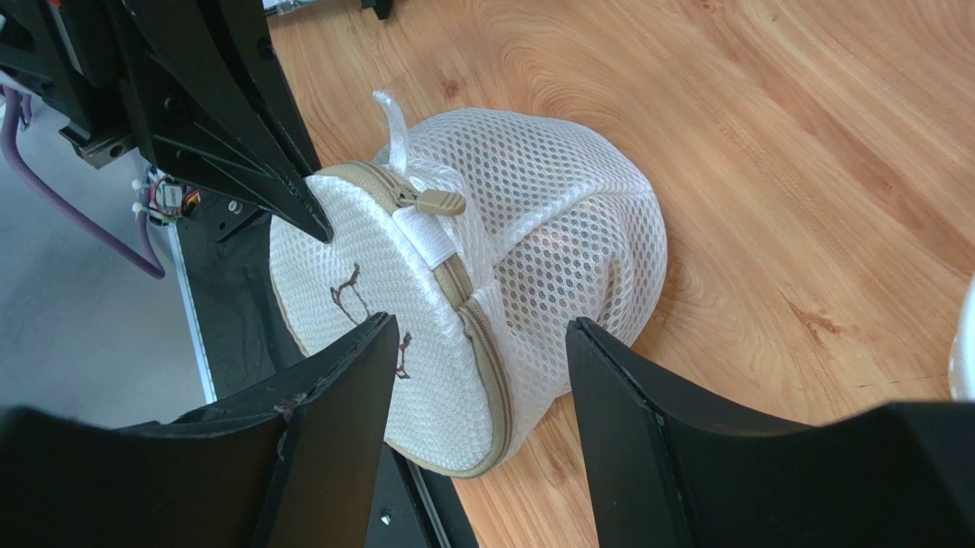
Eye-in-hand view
TCP advance needed to reach the bag @ column 538, row 229 - 6.1 cm
the bag @ column 538, row 229 lateral displacement from the gripper axis - 2.4 cm to the right
